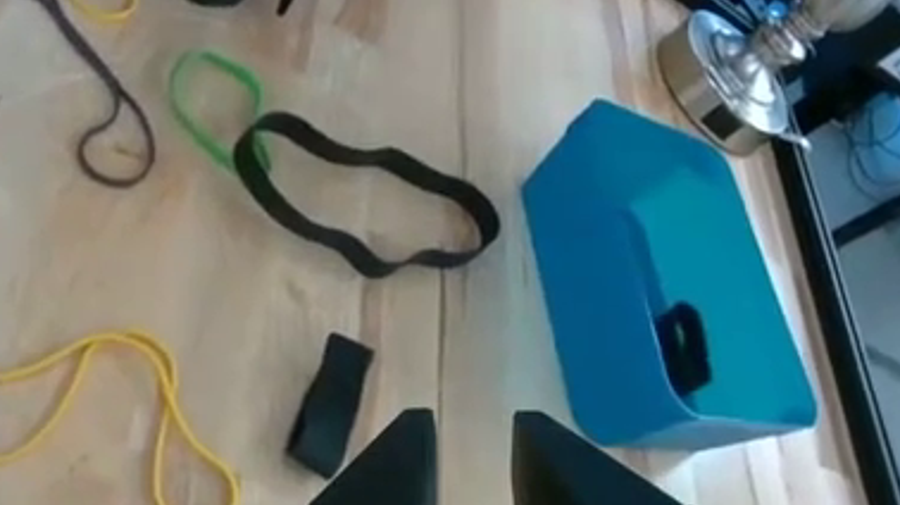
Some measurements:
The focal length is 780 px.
Distance from the fingertips to the blue bin at pixel x=663, y=194: 43.4 centimetres.
